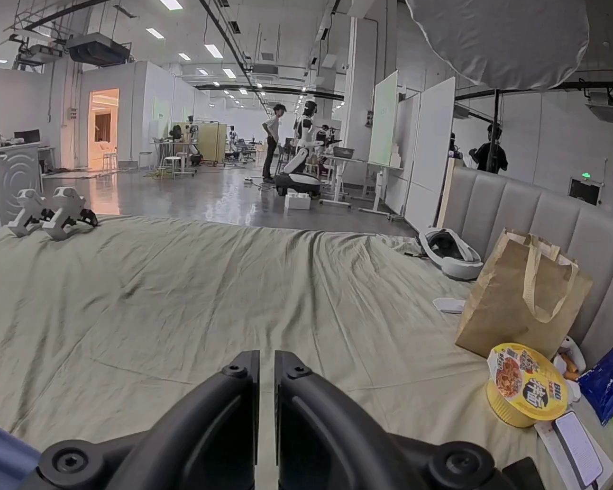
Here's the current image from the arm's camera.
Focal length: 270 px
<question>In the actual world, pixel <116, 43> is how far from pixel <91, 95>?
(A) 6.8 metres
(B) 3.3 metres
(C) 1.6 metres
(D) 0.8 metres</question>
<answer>C</answer>
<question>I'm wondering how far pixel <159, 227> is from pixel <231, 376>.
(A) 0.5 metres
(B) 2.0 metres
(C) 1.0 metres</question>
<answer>C</answer>
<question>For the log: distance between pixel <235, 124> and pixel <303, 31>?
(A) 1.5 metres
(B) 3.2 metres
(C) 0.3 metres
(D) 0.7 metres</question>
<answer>B</answer>
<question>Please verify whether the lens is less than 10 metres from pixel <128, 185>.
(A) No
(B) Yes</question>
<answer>B</answer>
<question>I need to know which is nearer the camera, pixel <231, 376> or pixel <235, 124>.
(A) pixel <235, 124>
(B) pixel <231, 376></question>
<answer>B</answer>
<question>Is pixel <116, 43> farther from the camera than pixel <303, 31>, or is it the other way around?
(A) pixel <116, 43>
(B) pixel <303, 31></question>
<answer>B</answer>
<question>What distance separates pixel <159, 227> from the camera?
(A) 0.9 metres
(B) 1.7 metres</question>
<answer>A</answer>
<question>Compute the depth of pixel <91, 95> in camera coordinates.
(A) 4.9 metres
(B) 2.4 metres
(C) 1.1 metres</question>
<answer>A</answer>
